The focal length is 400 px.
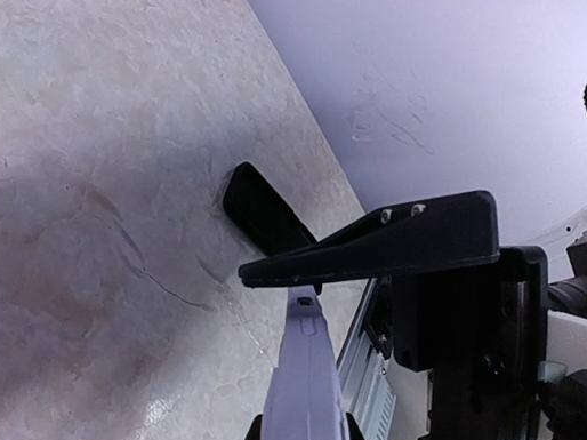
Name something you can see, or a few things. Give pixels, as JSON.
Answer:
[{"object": "lilac case", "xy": [302, 412]}]

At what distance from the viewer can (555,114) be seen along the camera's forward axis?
0.600 metres

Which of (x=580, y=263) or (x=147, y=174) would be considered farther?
(x=147, y=174)

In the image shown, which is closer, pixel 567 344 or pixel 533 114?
pixel 567 344

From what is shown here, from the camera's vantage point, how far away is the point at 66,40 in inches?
10.31

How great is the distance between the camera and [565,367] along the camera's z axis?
0.109 m

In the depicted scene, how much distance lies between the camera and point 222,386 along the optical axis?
0.890 feet

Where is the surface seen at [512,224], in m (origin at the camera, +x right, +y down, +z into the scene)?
(0.417, 0.007, 0.694)

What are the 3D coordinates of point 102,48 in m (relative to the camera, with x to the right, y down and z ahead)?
(-0.161, -0.145, 0.294)

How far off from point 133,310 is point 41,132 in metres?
0.129

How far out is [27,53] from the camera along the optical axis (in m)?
0.225

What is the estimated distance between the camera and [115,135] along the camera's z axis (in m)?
0.277

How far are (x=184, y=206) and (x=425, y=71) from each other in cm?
53.4

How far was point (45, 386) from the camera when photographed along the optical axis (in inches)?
6.52

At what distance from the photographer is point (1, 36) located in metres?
0.207

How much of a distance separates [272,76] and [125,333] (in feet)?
1.546

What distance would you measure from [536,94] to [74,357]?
2.454 ft
